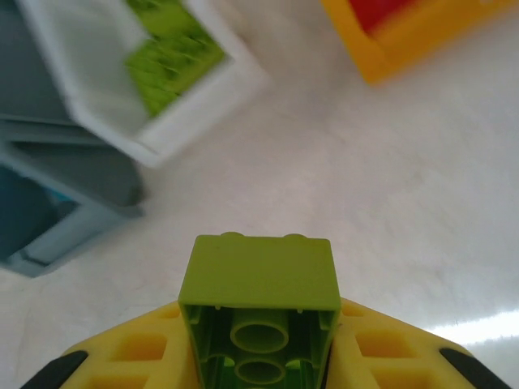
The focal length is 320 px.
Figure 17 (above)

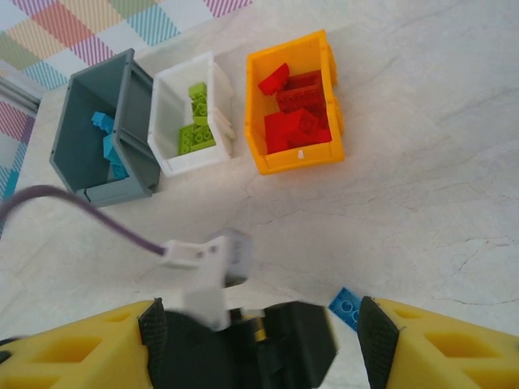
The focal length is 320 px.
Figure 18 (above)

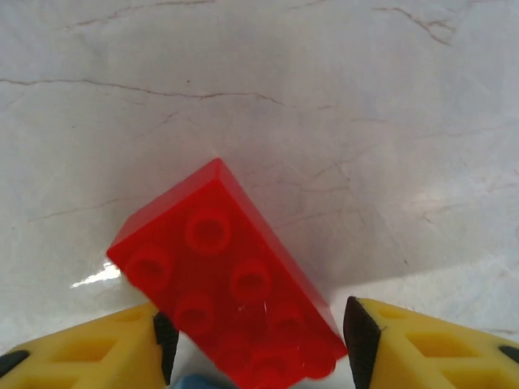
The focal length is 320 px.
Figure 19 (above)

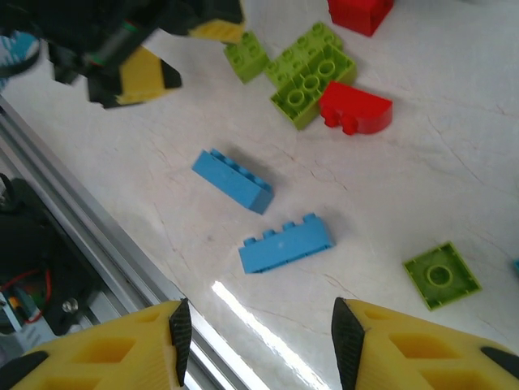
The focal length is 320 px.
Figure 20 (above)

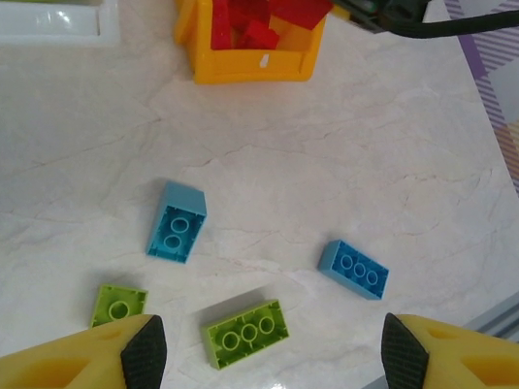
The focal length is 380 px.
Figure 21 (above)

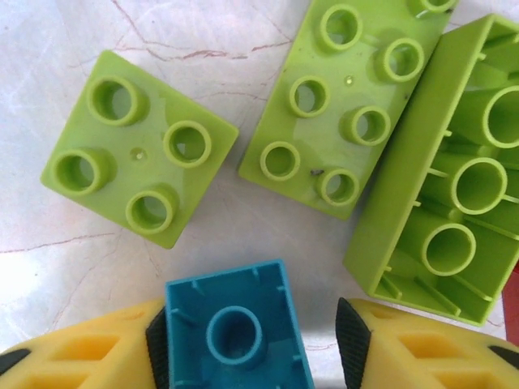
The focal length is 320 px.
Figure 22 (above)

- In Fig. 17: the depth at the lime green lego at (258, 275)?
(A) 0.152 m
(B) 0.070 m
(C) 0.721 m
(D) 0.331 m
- (B) 0.070 m
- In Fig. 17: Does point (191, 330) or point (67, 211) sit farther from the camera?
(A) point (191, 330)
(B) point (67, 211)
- (B) point (67, 211)
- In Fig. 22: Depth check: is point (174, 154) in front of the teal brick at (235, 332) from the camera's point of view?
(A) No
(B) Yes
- (B) Yes
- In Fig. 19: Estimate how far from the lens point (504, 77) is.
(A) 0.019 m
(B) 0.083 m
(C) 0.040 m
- (B) 0.083 m
